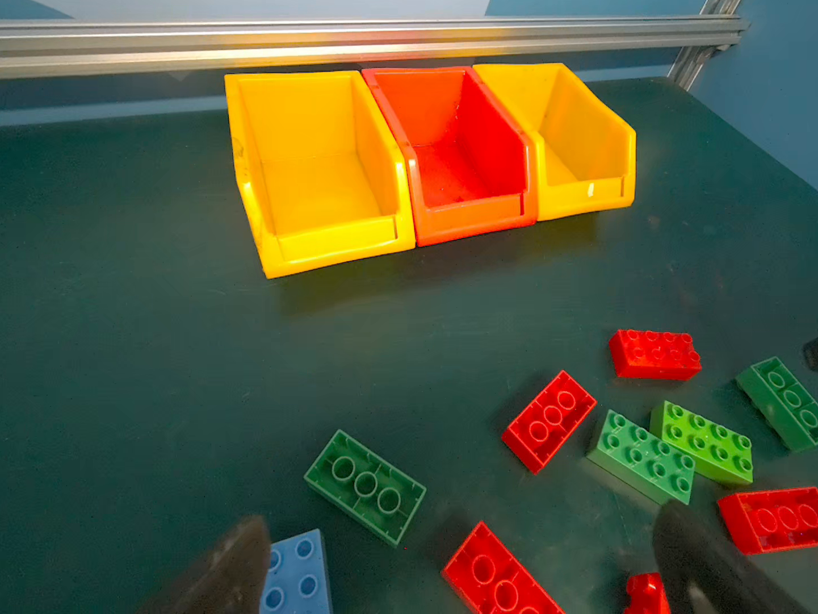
<question>fingers -> the hollow-side-up red brick near (500, 576): lateral, vertical, depth? Reply in plain English.</question>
<answer>2.8 centimeters to the right, 12.9 centimeters down and 6.2 centimeters forward, gripper frame.</answer>
<question>lateral offset of the red bin near (470, 221) from the gripper fingers? Reply in plain English.</question>
<answer>Looks like 2.0 centimeters to the right.</answer>
<question>How much farther forward along the gripper's pointing direction is the red bin near (470, 221) than the fingertips? Reply in plain English.</question>
<answer>Approx. 26.2 centimeters.</answer>
<question>Measure how far the hollow-side-up green brick near (365, 484) is from the gripper's fingertips. Reply in plain English.</question>
<answer>It measures 14.9 centimeters.</answer>
<question>Shift needed to aim at the light blue brick near (297, 573), excluding any forward motion? Reply in plain English.</question>
<answer>You'd go 7.7 centimeters to the left and 11.2 centimeters down.</answer>
<question>How far does the TCP still need to travel forward to reach the level of the light blue brick near (297, 573)? Reply in plain English.</question>
<answer>About 5.5 centimeters, forward only.</answer>
